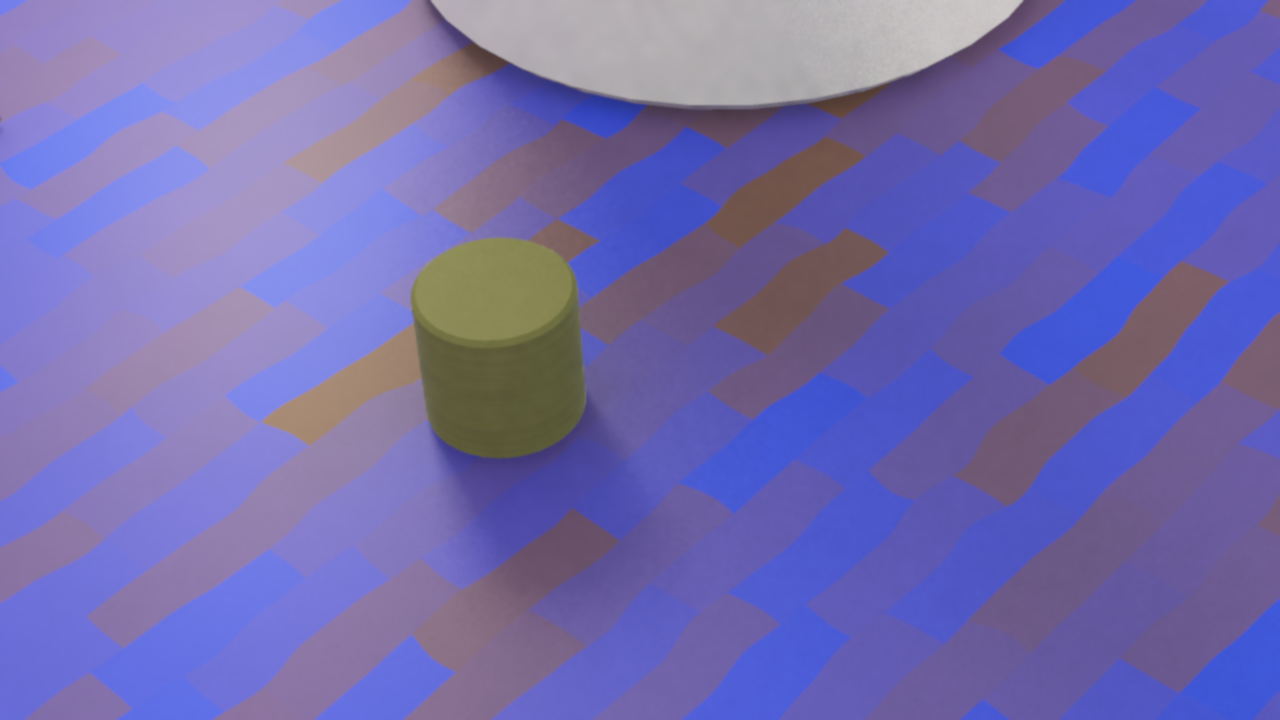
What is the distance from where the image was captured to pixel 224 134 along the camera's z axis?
1.510 ft

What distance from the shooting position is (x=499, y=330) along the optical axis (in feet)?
1.221

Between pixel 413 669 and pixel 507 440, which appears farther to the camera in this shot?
pixel 507 440

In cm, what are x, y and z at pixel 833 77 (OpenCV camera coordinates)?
(3.8, -5.6, 45.3)

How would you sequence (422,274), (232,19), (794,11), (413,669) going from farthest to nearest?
(232,19)
(794,11)
(422,274)
(413,669)

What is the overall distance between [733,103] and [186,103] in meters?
0.113

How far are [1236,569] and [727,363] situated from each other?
9.5cm

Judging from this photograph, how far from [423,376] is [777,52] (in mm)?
107

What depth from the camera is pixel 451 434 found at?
15.28 inches

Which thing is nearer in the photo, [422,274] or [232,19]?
[422,274]

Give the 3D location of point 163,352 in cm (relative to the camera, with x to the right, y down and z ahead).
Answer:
(-8.6, -0.1, 41.2)

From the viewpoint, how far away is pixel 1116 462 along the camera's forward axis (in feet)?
1.255

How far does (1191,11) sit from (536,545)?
19.8 cm

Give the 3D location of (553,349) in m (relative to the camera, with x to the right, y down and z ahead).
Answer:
(-0.014, -0.002, 0.376)

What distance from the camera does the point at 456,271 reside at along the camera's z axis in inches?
15.11

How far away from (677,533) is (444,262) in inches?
2.39

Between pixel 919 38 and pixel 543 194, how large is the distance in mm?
82

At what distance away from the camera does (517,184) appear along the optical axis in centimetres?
44.4

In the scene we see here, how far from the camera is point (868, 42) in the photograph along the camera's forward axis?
1.475ft

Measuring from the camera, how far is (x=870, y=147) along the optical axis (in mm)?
449

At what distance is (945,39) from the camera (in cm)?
46.0

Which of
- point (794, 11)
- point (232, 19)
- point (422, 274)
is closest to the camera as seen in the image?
point (422, 274)
